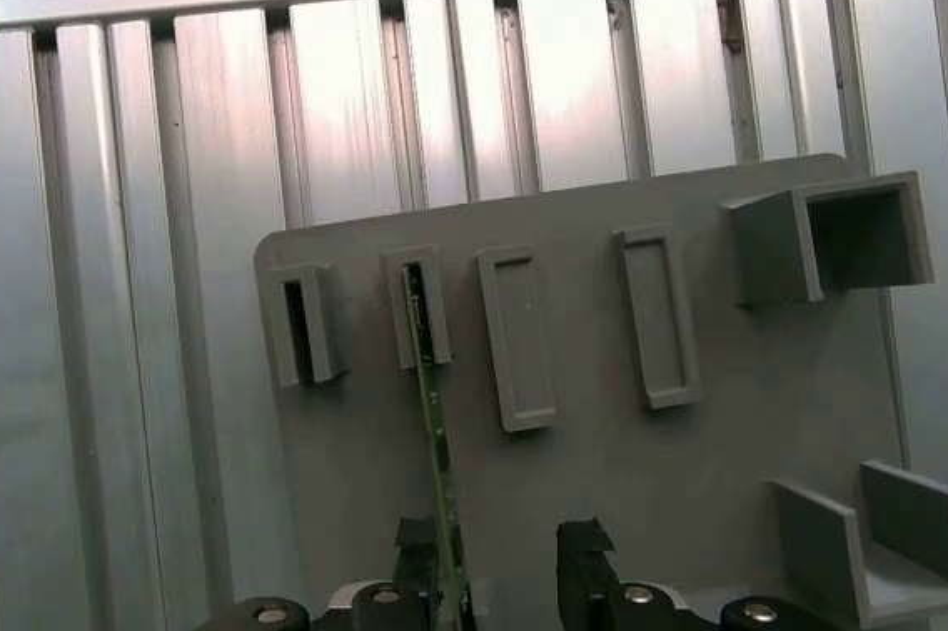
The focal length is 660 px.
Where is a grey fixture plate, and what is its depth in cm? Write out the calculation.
Position in the image: (790, 404)
Opposite edges: (292, 477), (890, 387)
Apparent span = sqrt((890 - 292)^2 + (477 - 387)^2) = 605 px
Actual span ≈ 20.5 cm
Depth = focal length * actual span / apparent span = 660 * 20.5 / 605 = 22.4 cm
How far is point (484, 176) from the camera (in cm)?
22.9
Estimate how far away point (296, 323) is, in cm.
20.0
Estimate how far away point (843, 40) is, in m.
0.238
